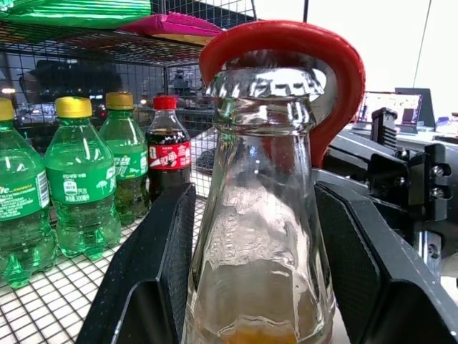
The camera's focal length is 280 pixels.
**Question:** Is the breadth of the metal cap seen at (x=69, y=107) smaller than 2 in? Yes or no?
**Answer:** Yes.

